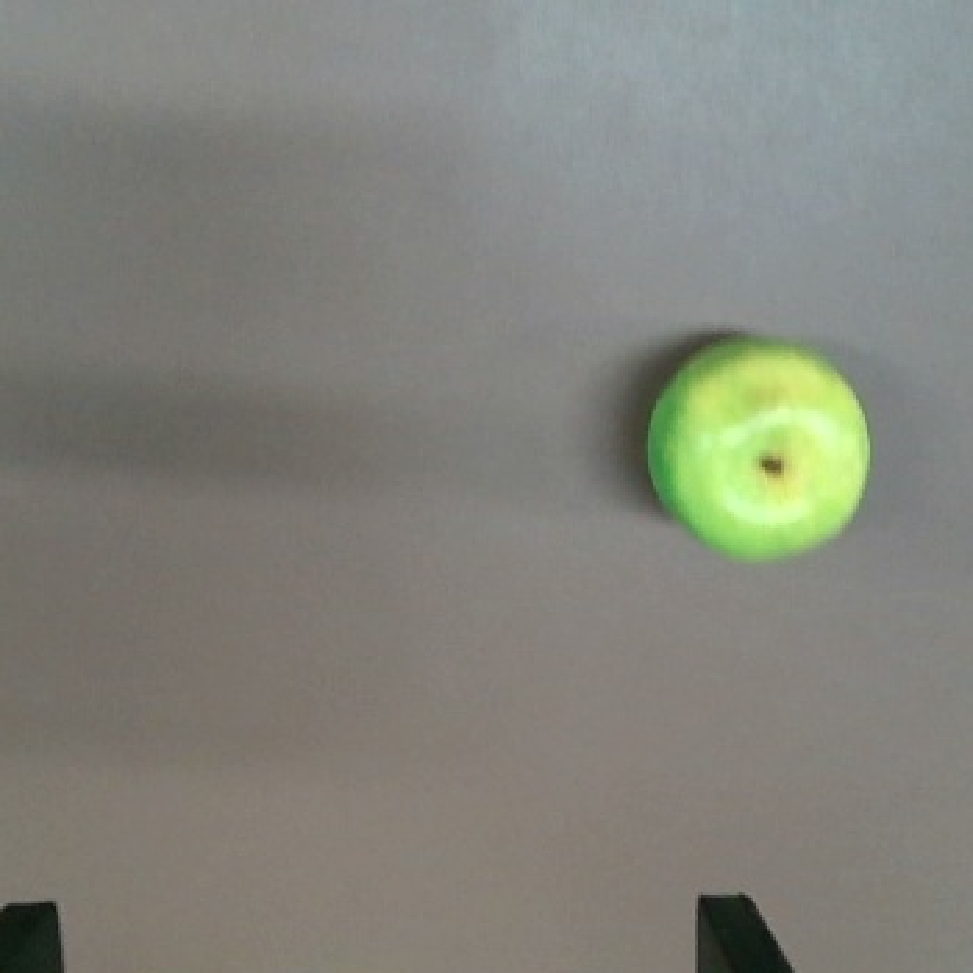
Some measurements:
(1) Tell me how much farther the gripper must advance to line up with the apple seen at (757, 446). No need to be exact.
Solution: Approx. 22 cm.
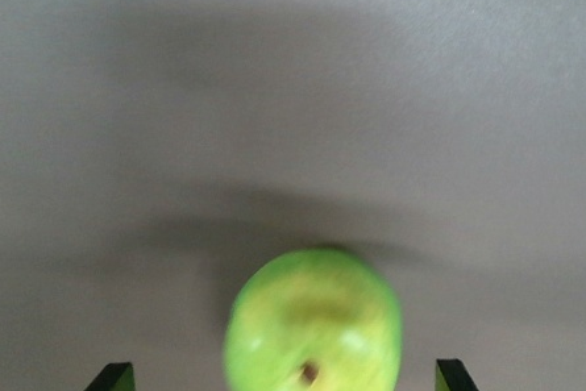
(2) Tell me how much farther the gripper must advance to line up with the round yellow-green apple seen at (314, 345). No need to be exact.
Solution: Approx. 4 cm.
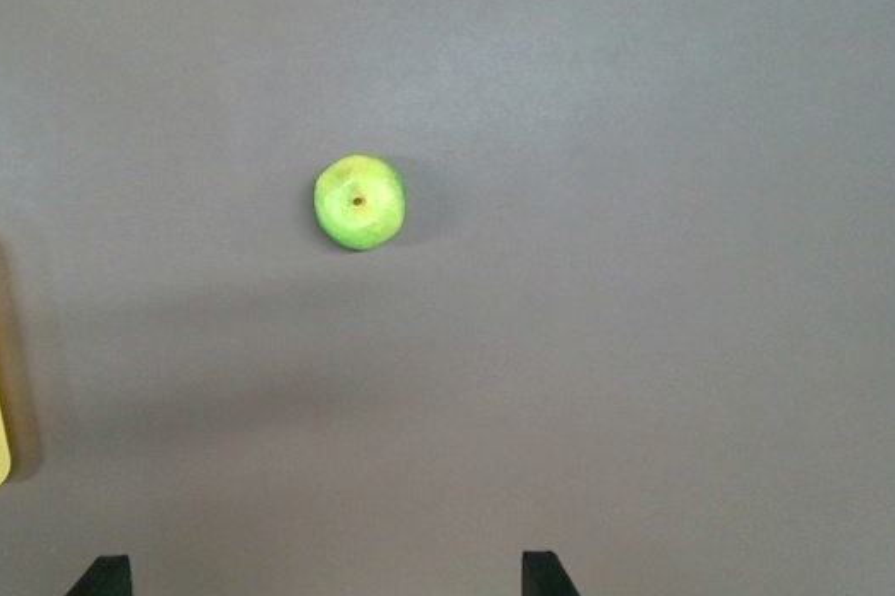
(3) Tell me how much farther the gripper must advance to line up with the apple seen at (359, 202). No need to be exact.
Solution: Approx. 40 cm.
